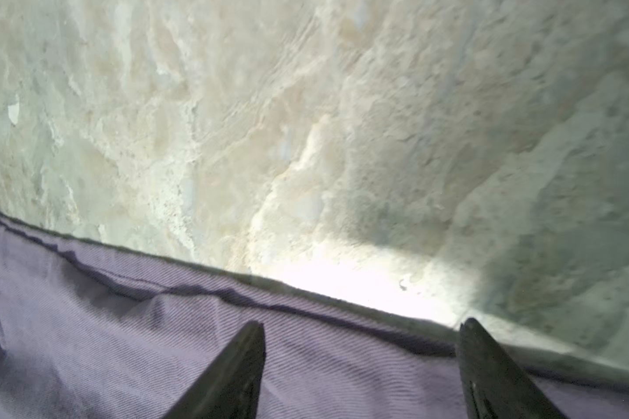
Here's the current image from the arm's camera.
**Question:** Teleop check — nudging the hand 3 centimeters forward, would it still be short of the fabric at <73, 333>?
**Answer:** Yep.

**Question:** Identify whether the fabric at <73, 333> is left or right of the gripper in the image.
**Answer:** left

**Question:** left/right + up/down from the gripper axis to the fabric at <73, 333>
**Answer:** Left 19.8 centimeters / down 10.3 centimeters.

